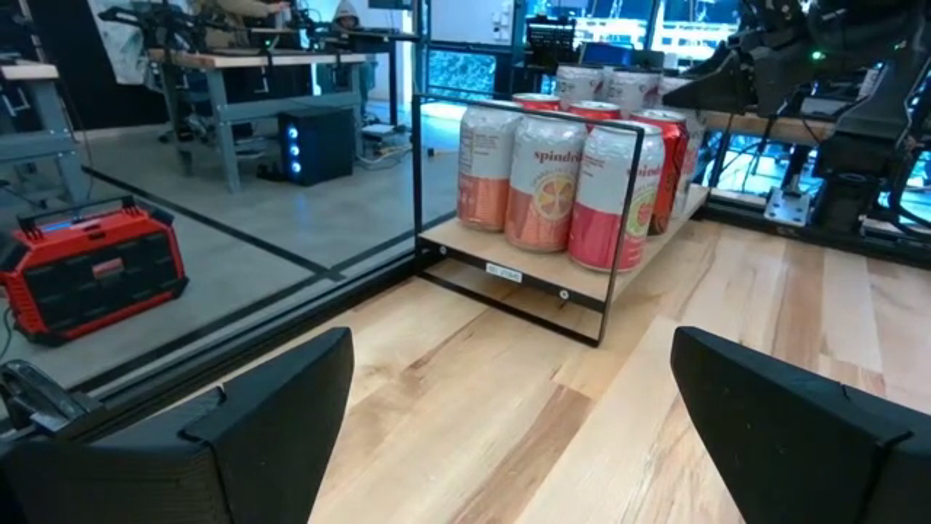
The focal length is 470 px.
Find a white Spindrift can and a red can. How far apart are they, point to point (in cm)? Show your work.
White Spindrift can: pixel (489, 124), depth ≈ 41.1 cm
Red can: pixel (674, 121), depth ≈ 43.1 cm
Difference across the image ≈ 17.1 cm
Depth difference = 43.1 − 41.1 = 2.0 cm
Total distance = √(difference across the image² + depth difference²) = √(17.1² + 2.0²) = 17.2 cm
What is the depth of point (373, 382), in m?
0.328
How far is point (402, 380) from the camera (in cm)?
33.1
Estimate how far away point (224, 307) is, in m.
1.803
